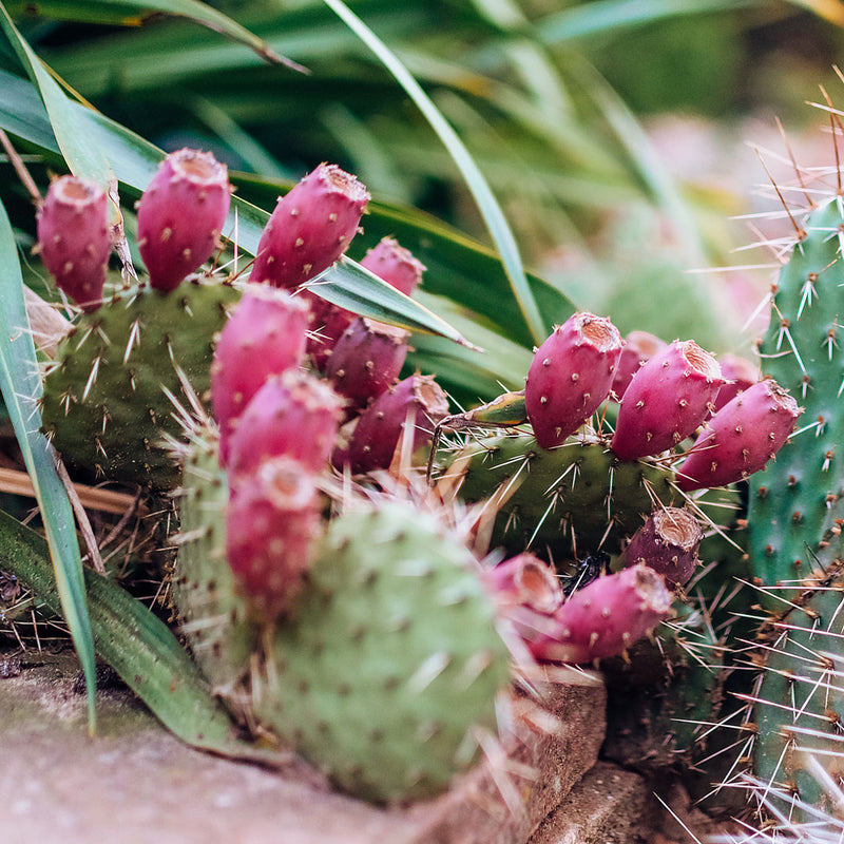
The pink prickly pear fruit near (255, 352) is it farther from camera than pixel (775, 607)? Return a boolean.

false

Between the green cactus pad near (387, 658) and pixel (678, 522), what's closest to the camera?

the green cactus pad near (387, 658)

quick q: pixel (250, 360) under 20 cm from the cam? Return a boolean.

false

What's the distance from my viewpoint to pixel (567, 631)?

33 cm

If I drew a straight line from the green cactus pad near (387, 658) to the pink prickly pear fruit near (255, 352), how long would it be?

8 cm

